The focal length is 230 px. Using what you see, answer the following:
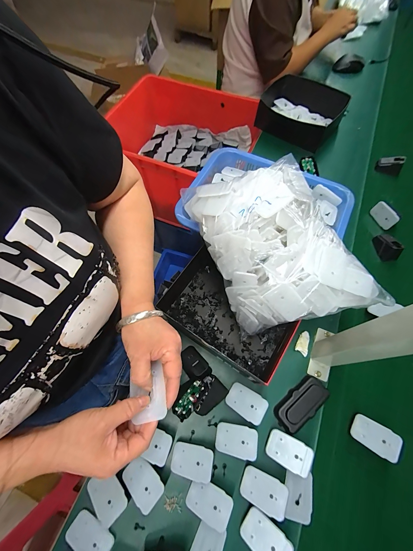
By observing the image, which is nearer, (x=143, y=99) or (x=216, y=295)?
(x=216, y=295)

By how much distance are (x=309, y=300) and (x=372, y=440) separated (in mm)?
266

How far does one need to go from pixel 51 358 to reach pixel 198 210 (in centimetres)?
33.7

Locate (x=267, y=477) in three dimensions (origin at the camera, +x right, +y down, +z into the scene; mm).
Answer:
(97, 324, 374)

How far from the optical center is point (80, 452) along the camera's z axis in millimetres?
227

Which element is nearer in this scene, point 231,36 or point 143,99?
point 231,36

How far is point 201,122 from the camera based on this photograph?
1.082 m

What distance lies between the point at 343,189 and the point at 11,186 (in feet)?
1.934

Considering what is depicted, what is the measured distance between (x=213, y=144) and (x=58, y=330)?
108.5 cm

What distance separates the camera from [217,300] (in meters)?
0.525

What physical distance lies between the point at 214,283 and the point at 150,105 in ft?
3.445

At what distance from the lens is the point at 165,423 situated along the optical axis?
44.0cm

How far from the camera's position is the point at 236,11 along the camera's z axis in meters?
0.881

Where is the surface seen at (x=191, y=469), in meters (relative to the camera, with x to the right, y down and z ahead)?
(-0.024, 0.312, 0.375)

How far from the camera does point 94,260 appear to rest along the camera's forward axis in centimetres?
23.3

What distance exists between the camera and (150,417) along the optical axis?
272 mm

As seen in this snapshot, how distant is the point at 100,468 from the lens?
0.745ft

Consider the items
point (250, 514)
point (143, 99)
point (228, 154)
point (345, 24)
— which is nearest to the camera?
point (250, 514)

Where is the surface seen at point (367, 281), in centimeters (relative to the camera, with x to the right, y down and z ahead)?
(26.4, 1.0, 38.2)

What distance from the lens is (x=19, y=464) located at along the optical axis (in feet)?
0.723

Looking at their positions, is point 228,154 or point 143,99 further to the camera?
point 143,99

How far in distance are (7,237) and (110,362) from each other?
241 mm

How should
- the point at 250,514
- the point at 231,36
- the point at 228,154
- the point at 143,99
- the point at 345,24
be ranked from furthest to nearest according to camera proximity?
the point at 143,99 > the point at 231,36 > the point at 345,24 > the point at 228,154 > the point at 250,514
